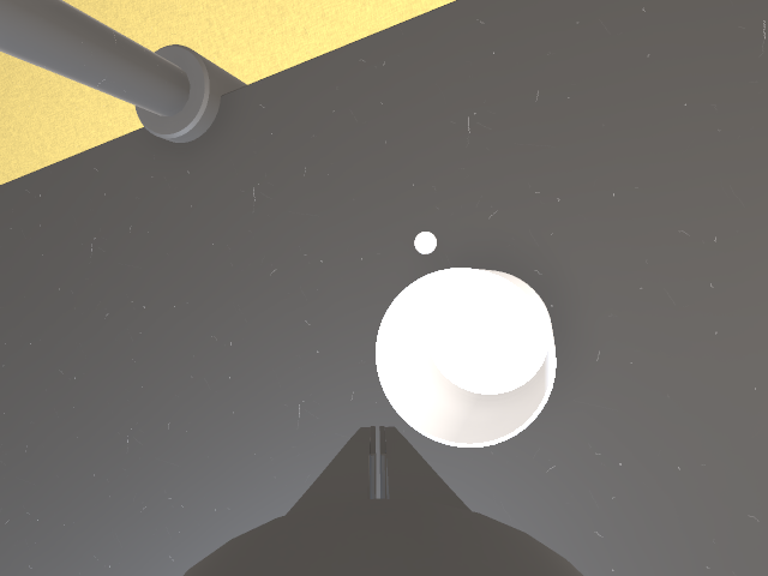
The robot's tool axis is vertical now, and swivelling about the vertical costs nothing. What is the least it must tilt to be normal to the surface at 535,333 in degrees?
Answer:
0
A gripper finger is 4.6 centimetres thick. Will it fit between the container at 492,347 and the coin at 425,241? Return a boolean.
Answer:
False
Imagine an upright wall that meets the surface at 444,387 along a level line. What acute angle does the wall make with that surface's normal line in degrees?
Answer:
90
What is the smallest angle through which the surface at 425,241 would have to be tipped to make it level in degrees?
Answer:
0
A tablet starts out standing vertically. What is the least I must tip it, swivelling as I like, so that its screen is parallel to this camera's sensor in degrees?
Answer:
72
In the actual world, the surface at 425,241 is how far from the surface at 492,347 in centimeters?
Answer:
10.4
